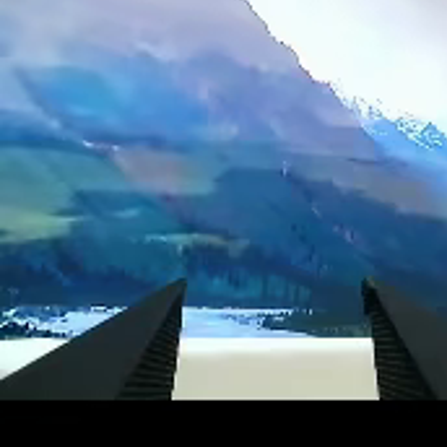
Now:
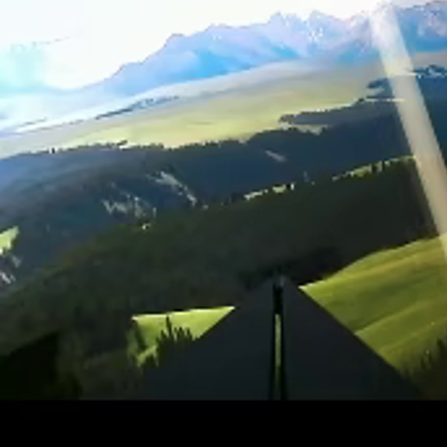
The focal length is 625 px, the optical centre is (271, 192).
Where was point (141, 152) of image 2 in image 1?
[375, 208]
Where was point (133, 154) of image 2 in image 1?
[367, 208]
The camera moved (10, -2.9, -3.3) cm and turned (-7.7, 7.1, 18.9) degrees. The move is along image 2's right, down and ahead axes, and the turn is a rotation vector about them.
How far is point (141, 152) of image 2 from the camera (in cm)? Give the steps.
In image 1: (375, 208)
Lens distortion: small
Corrected for the turn = (375, 208) rotated by (7.7, -7.1, -18.9) degrees = (284, 104)
Shift in x = 284 − 141 = 143 px
Pixels from centre = 284 − 271 = 13 px
Depth = (focal length × move right − pixels from centre × move ahead) ÷ shift = (625 × 10 − 13 × (-3.3)) ÷ 143 = (6250 − (-42.9)) ÷ 143 = 6292.9 ÷ 143 = 44.0 cm
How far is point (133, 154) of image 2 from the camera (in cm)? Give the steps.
In image 1: (367, 208)
Lens distortion: small
Corrected for the turn = (367, 208) rotated by (7.7, -7.1, -18.9) degrees = (277, 106)
Shift in x = 277 − 133 = 144 px
Pixels from centre = 277 − 271 = 6 px
Depth = (focal length × move right − pixels from centre × move ahead) ÷ shift = (625 × 10 − 6 × (-3.3)) ÷ 144 = (6250 − (-19.8)) ÷ 144 = 6269.8 ÷ 144 = 43.5 cm
